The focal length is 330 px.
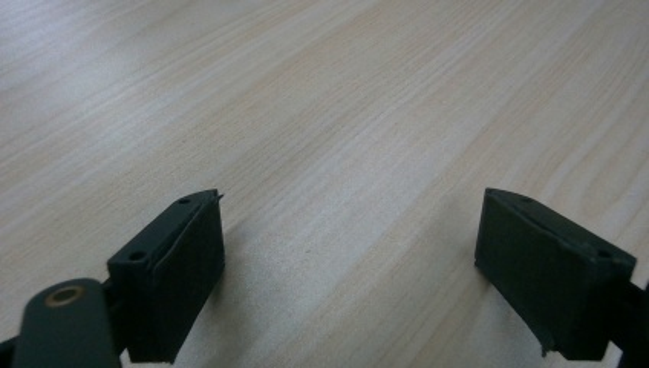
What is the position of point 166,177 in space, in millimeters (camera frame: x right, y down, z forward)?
(-56, -3, 117)

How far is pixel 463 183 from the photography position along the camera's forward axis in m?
0.117

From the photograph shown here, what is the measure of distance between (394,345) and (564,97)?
12.4 centimetres

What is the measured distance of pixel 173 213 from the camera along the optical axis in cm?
7.3

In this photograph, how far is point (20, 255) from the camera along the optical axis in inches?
4.05

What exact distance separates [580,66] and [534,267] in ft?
0.414

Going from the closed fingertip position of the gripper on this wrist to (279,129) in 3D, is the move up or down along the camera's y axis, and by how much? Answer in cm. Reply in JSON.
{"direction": "up", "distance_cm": 2.8}

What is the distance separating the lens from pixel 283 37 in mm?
153

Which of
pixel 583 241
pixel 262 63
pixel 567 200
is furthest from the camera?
pixel 262 63

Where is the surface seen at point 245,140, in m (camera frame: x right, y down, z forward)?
(-0.030, -0.017, 0.125)

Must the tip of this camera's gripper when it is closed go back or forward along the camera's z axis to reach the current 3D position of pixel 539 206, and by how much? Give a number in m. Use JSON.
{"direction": "back", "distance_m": 0.036}

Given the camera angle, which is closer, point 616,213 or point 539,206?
point 539,206

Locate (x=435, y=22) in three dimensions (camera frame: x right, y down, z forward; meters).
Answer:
(0.054, -0.079, 0.160)

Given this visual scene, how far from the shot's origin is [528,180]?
118 millimetres

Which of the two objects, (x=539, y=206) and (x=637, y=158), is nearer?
(x=539, y=206)

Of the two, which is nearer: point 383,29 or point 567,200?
point 567,200

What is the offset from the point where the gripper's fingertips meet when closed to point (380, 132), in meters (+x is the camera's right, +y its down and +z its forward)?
(0.012, -0.027, 0.014)

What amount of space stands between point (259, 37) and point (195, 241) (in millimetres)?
113

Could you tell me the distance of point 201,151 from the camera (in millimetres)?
123

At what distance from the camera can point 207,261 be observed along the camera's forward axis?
0.266ft

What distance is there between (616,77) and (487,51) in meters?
0.055

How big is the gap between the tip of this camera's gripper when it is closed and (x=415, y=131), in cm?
4.1

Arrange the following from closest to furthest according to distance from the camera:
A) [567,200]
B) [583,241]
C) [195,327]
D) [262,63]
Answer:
1. [583,241]
2. [195,327]
3. [567,200]
4. [262,63]

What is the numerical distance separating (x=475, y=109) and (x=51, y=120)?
0.168 meters

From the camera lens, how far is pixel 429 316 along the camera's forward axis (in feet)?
0.316

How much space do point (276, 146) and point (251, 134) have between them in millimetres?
11

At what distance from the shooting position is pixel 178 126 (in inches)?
5.03
